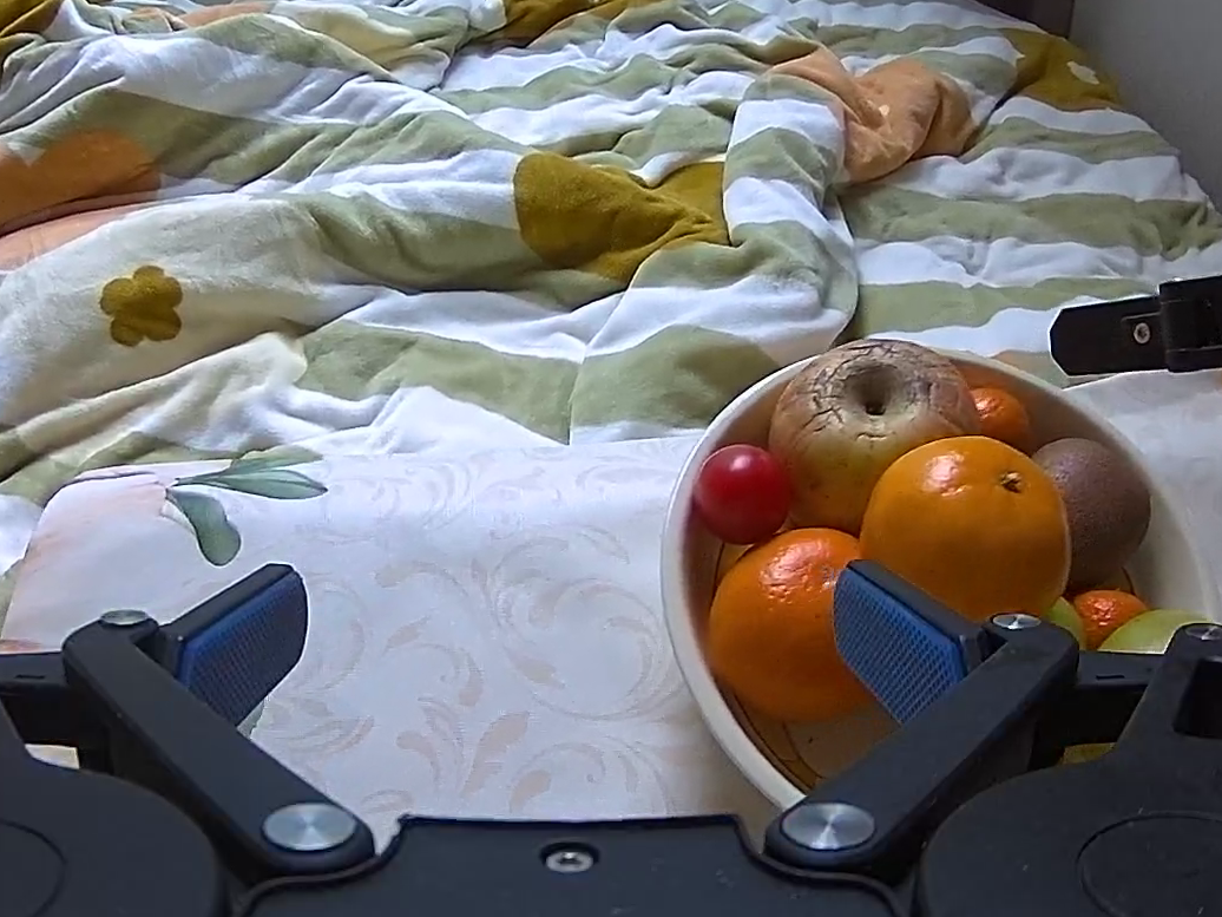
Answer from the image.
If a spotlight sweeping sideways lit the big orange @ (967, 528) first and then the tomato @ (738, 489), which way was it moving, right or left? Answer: left
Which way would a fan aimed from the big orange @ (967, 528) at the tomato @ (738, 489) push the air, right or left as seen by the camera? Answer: left
